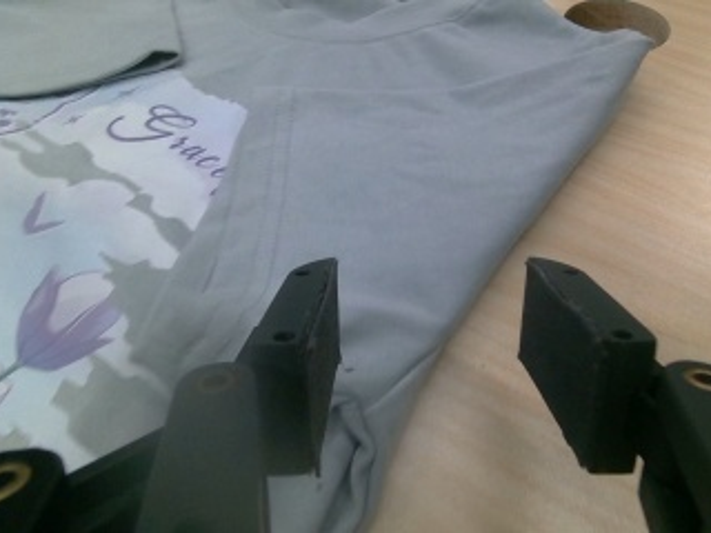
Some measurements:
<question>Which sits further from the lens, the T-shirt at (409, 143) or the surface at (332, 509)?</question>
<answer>the T-shirt at (409, 143)</answer>
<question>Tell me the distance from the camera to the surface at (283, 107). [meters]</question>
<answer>0.204 m</answer>
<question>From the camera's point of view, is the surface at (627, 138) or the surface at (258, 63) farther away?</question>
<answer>the surface at (258, 63)</answer>
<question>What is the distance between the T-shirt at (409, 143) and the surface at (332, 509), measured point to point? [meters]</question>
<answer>0.134 m</answer>
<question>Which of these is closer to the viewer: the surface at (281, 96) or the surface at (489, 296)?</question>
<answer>the surface at (489, 296)</answer>
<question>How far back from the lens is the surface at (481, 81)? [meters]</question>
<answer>0.201 m</answer>
